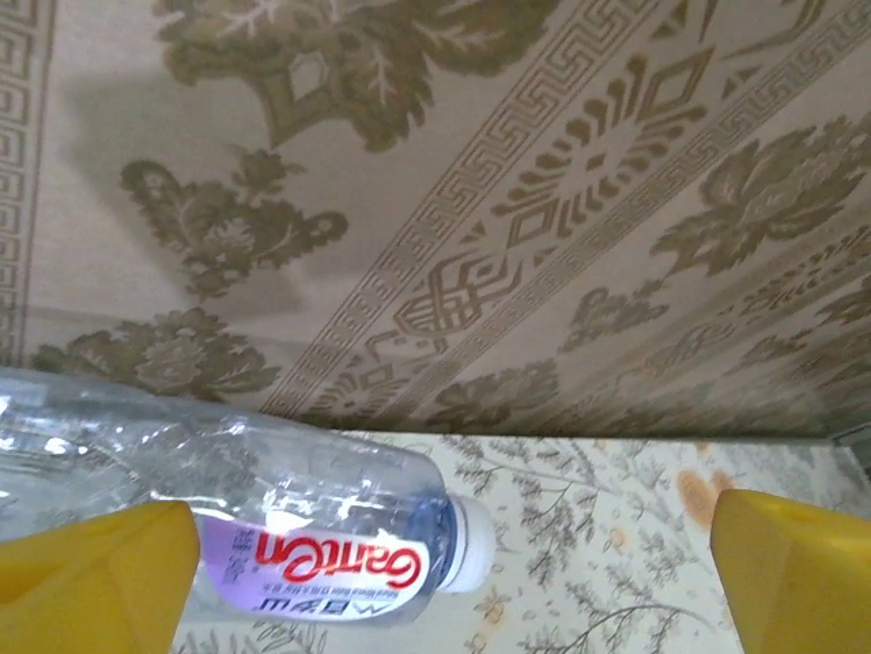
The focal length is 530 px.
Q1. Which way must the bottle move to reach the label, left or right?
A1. Right.

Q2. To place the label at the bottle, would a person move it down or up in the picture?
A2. Up.

